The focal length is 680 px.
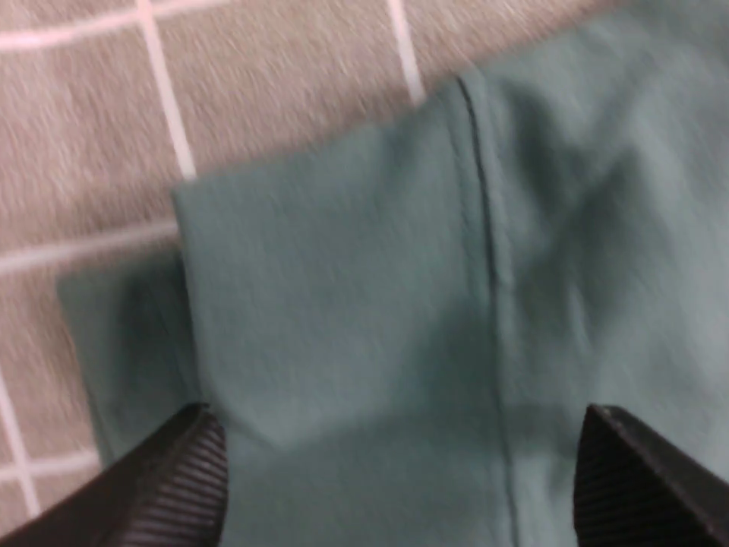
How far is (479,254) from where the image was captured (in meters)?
0.131

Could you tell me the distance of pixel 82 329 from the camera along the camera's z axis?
0.132 meters

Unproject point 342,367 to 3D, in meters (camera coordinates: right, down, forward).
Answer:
(-0.004, 0.018, 0.130)

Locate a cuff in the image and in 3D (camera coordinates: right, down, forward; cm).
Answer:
(324, 304), at (-0.8, 0.6, 13.0)

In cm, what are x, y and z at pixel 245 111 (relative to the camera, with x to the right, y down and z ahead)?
(-2.3, -3.1, 13.2)

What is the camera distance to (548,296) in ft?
0.427

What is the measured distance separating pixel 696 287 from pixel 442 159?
0.052 metres

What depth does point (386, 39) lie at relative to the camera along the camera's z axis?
5.15 inches

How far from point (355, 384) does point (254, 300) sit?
25 millimetres

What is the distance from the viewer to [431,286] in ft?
0.430

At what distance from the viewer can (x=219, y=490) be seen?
0.370 feet

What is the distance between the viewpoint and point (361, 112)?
0.131 metres

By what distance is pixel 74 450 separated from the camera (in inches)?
5.30

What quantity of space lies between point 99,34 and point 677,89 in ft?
0.360

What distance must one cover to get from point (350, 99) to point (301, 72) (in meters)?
0.011
